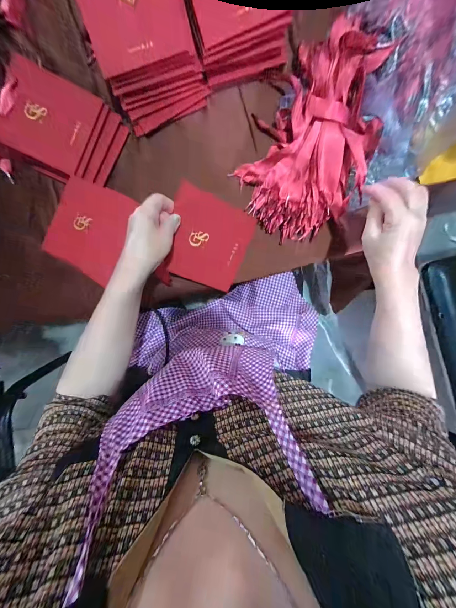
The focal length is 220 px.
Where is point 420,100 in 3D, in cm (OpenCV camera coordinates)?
(28.7, -30.3, 32.9)

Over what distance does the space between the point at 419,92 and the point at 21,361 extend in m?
1.085

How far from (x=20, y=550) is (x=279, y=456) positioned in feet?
0.638

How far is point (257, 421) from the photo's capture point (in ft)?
0.762

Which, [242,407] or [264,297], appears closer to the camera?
[242,407]

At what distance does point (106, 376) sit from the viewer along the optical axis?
30.5 cm

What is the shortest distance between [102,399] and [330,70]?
58.7 cm

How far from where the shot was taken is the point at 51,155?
366 millimetres

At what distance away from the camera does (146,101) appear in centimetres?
37.6

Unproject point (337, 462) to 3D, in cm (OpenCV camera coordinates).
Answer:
(8.9, 12.9, 18.1)

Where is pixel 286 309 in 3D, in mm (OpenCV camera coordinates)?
(125, 13, 471)

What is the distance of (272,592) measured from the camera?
0.118 metres

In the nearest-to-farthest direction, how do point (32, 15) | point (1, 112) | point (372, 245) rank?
point (372, 245), point (1, 112), point (32, 15)

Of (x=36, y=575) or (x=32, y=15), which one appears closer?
(x=36, y=575)

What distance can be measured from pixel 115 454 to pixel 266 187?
421 millimetres

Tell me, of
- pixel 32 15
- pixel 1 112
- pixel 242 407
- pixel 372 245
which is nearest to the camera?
pixel 242 407

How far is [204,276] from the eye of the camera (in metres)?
0.391

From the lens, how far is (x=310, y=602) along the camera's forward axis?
114mm

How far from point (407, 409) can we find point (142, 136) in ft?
1.936

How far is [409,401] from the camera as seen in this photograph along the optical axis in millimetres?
287

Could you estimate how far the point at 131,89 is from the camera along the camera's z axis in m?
0.357

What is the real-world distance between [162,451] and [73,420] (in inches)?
5.35

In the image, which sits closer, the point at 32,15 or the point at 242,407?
the point at 242,407
